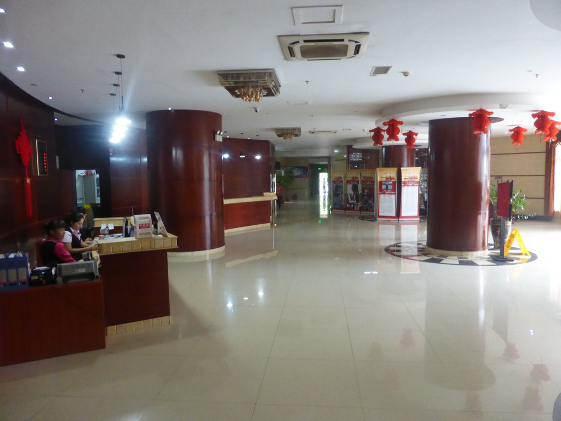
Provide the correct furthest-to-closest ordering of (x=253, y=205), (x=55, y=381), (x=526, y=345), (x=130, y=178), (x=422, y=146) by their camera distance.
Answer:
1. (x=422, y=146)
2. (x=253, y=205)
3. (x=130, y=178)
4. (x=526, y=345)
5. (x=55, y=381)

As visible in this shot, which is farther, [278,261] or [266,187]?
[266,187]

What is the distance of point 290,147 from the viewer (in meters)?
19.8

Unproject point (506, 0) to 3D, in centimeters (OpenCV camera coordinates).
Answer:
(207, -192, 355)

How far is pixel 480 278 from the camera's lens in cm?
692

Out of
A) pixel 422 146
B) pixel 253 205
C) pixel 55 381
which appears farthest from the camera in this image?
pixel 422 146

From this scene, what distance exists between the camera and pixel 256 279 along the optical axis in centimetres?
694

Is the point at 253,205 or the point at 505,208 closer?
the point at 505,208

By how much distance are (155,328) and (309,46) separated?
12.7ft

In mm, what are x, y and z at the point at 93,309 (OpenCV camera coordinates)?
(-1944, 1030, 4035)

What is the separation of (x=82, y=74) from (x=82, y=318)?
12.1 ft

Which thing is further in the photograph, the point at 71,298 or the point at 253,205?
the point at 253,205

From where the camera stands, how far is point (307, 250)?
31.8 ft

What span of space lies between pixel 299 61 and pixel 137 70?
2.34 m

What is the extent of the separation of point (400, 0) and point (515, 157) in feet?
47.9

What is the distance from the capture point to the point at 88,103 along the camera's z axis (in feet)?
25.7

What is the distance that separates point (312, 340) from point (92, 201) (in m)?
9.40

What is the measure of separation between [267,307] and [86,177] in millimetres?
8496

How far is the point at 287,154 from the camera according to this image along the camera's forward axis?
2603cm

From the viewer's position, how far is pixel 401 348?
4.06 meters

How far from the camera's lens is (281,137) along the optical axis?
44.4 feet

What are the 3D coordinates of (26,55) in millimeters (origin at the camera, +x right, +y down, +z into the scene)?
(-3157, -1920, 4805)

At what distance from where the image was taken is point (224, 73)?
5660 mm
